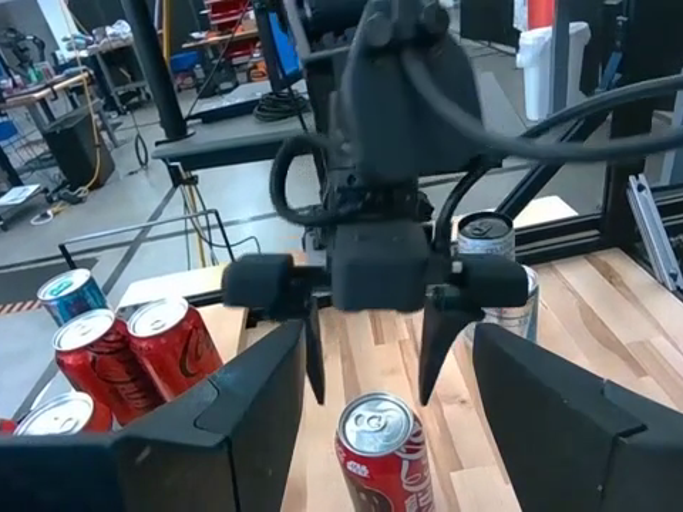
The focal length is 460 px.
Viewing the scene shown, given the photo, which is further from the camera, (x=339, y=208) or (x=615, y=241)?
(x=615, y=241)

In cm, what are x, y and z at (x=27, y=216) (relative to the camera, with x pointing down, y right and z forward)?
(-32.0, -256.6, 378.2)

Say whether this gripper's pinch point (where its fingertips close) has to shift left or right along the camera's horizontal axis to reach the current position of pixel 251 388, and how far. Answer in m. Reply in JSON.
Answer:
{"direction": "left", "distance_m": 0.026}

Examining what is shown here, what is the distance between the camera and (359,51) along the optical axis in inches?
7.53

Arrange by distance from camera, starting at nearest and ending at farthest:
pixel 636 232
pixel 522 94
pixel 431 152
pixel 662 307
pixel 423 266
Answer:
pixel 431 152 → pixel 423 266 → pixel 662 307 → pixel 636 232 → pixel 522 94

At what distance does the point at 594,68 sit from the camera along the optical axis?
3.251 metres

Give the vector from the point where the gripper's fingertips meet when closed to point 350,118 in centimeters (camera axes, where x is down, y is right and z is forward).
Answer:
(-7.8, -0.8, 8.6)

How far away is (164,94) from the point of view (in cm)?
99.8

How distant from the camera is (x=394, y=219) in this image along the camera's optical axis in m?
0.256

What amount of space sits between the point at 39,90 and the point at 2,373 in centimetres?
292.8

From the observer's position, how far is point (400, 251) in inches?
8.83

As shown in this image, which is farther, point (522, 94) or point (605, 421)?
point (522, 94)

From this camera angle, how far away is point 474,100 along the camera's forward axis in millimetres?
197

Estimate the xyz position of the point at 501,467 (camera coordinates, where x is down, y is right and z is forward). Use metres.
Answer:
(0.188, 0.143, 0.404)

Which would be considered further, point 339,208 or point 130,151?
point 130,151

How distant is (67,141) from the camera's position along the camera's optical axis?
389.6cm

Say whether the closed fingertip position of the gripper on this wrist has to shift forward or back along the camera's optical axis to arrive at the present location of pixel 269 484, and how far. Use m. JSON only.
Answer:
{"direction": "back", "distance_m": 0.034}

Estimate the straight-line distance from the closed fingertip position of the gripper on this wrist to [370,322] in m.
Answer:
0.502

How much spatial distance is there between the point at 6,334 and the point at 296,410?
2861mm

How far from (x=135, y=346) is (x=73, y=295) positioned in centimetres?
11.6

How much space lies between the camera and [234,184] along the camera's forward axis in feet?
11.481

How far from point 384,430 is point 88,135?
15.109 ft

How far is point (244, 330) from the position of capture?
59.6 centimetres

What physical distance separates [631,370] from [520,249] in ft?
0.775

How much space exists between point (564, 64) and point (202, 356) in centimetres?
343.3

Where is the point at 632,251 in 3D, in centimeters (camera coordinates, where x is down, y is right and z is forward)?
(-0.7, 39.9, 62.2)

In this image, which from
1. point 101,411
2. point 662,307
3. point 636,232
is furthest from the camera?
point 636,232
